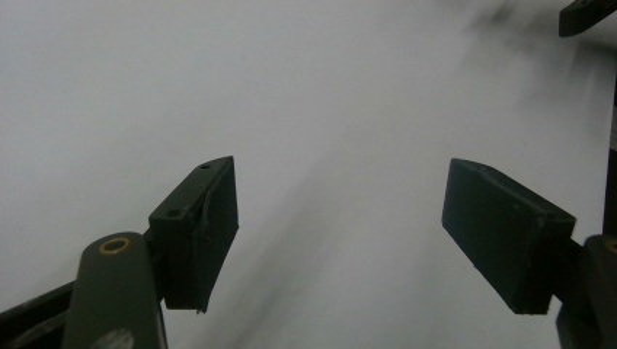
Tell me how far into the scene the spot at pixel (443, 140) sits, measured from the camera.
That's 8.3 in.
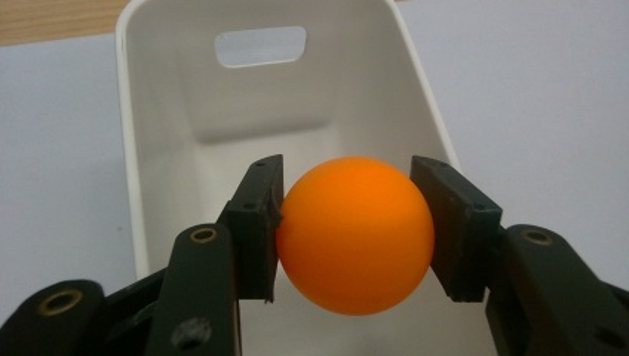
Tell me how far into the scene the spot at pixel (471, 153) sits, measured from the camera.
That's 8.7 in.
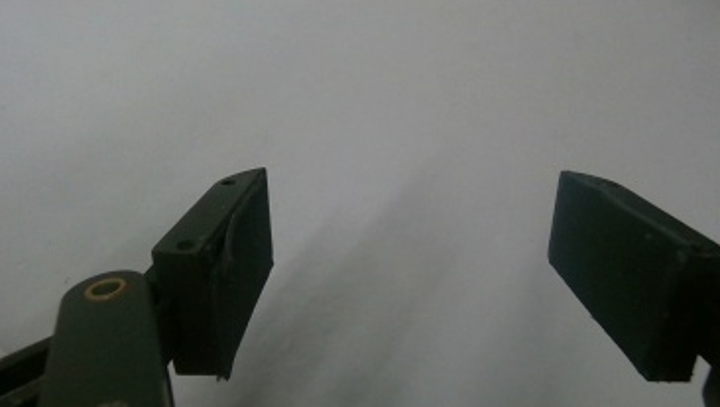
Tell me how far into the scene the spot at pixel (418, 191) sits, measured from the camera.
That's 5.9 in.
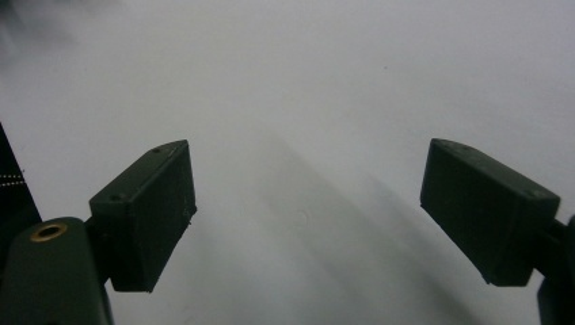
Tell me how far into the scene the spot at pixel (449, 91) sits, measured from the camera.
That's 5.5 in.
